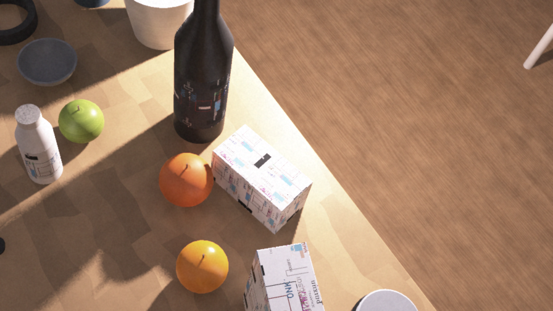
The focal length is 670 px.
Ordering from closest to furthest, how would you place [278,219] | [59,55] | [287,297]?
[287,297] → [278,219] → [59,55]

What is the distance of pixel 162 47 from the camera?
1.06 meters

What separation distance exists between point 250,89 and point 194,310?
0.36 m

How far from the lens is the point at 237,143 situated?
35.78 inches

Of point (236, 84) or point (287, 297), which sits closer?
point (287, 297)

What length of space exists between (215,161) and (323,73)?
1.11 meters

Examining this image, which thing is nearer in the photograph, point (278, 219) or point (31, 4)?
point (278, 219)

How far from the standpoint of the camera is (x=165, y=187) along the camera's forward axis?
0.89 meters

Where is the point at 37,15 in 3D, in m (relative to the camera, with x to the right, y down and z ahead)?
(-0.379, -0.222, 1.058)

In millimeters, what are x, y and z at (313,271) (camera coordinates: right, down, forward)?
(40, 127, 731)

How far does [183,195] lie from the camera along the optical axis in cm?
88.2

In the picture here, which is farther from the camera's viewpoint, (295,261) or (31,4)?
(31,4)

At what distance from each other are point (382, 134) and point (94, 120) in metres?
1.11

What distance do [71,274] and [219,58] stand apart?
1.101 ft

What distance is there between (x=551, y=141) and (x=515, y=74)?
9.85 inches

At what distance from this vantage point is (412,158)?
6.103 ft

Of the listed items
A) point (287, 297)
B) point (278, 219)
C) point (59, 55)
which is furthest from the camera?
point (59, 55)

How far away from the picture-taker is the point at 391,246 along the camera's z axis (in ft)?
5.62

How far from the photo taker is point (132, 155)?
95.9cm

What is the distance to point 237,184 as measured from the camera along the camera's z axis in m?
0.91

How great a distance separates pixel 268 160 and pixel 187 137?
144 millimetres

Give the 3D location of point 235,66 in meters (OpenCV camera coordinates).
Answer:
(-0.066, -0.142, 1.067)

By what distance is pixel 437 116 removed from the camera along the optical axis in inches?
76.74
